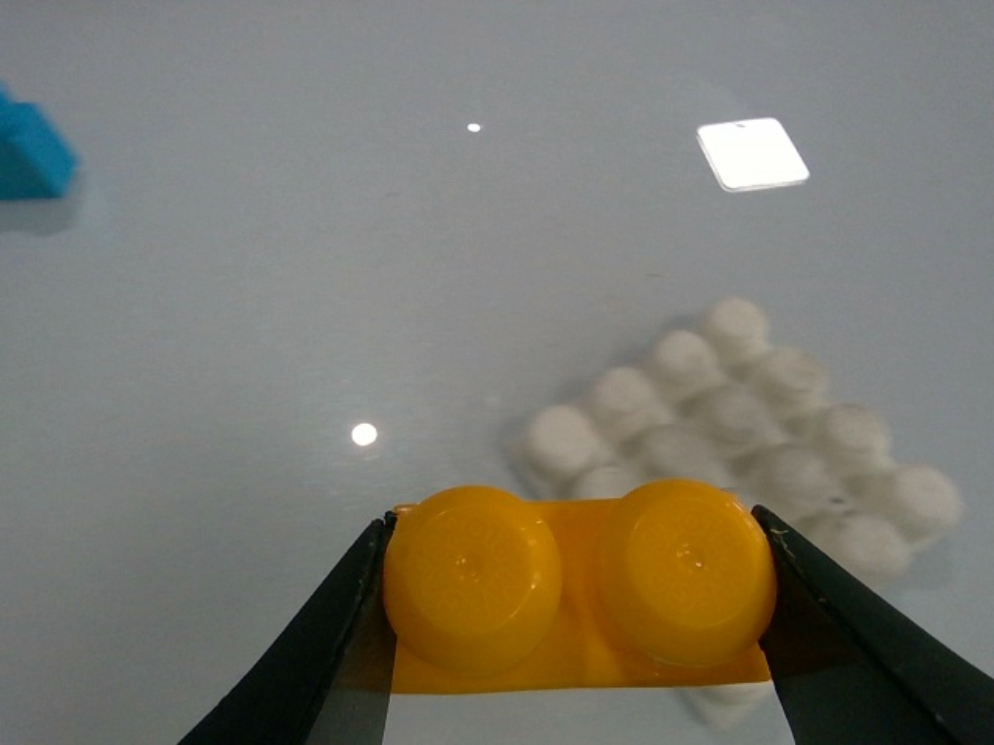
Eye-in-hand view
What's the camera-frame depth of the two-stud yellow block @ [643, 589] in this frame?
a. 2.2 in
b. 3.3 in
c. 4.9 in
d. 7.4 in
b
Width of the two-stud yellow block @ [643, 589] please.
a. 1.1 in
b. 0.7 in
a
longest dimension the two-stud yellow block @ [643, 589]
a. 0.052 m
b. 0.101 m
a
